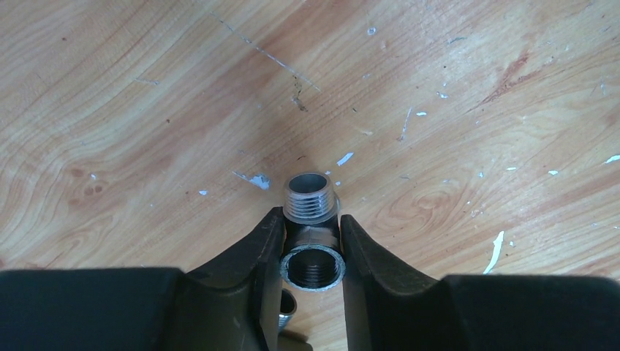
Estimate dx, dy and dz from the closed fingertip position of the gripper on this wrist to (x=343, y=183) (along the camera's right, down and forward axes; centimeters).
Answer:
(1.4, -1.6, 0.2)

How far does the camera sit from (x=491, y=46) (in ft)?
0.391

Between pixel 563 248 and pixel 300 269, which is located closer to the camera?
pixel 300 269

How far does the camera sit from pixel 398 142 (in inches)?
5.52

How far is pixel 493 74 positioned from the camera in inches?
4.91

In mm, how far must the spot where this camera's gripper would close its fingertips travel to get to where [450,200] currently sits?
69

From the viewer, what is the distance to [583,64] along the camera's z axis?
123mm

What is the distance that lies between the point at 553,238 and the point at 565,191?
0.031m

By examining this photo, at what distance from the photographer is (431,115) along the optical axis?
13.4cm

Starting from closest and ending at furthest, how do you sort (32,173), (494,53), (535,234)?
1. (494,53)
2. (32,173)
3. (535,234)

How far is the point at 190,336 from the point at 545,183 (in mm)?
170

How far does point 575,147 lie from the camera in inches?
5.60

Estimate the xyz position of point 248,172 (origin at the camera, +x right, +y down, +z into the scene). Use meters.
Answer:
(-0.031, -0.003, 0.148)

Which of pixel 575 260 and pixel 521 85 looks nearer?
pixel 521 85

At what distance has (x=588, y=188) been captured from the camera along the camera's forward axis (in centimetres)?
15.4

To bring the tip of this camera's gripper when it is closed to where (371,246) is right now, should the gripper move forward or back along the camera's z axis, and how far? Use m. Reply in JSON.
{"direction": "back", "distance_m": 0.050}

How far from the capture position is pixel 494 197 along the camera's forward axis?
15.6 cm

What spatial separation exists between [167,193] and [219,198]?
0.083 ft

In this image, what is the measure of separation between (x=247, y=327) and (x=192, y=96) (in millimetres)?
98

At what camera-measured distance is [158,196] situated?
0.506ft

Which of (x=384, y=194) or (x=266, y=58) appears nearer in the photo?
(x=266, y=58)

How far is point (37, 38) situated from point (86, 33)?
0.019 meters

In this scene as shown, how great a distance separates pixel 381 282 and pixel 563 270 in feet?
0.589

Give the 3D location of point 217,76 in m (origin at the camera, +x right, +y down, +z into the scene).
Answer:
(-0.039, -0.040, 0.124)

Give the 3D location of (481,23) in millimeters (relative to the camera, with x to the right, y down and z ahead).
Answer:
(61, -57, 115)

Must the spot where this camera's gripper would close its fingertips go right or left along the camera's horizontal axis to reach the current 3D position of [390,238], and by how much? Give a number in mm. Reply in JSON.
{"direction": "right", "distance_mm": 41}

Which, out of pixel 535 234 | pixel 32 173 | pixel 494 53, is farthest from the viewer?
pixel 535 234
